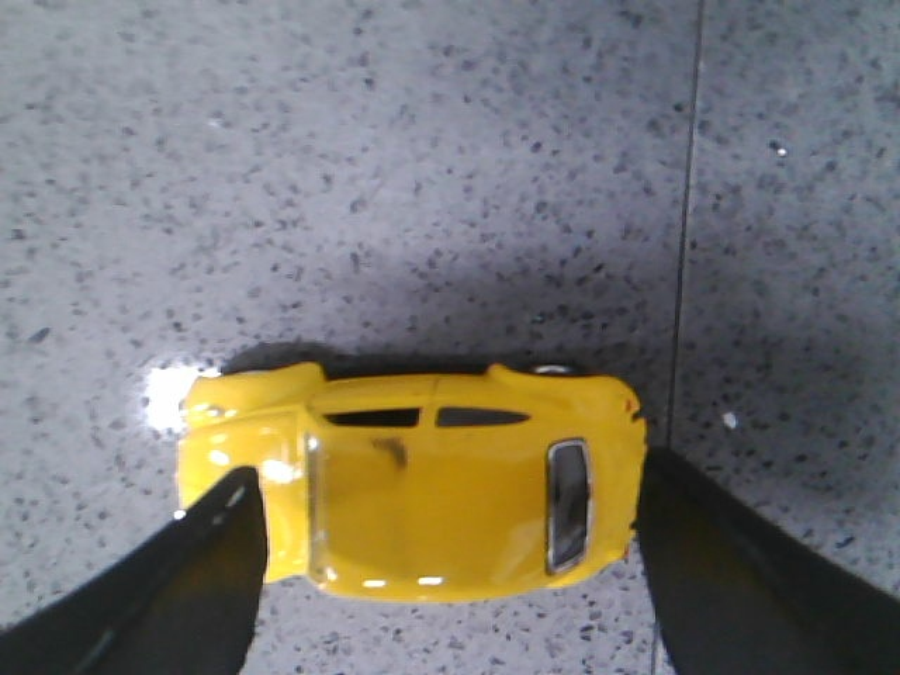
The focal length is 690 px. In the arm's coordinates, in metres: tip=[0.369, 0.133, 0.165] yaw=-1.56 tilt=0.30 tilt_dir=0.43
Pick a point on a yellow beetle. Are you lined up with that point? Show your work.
Yellow beetle: pixel (442, 488)
Spot straight below the gripper: (472, 483)
Offset right in the image ≈ -0.006 m
Offset up in the image ≈ -0.001 m
Image right, in the arm's axes = (cos(yaw), sin(yaw)) = (cos(-1.56), sin(-1.56)) = (0.011, -1.000)
Image up, in the arm's axes = (-sin(yaw), cos(yaw)) = (1.000, 0.011)
Move = offset right × image right + offset up × image up = -0.006 × (0.011, -1.000) + (-0.001) × (1.000, 0.011) = (-0.001, 0.006) m
Goal = tip + move = (0.369, 0.133) + (-0.001, 0.006) = (0.368, 0.139) m
Length of the move = √((-0.001)² + 0.006²) = 0.006 m
Lined up (within 0.02 m)? 0.006 < 0.02, so yes
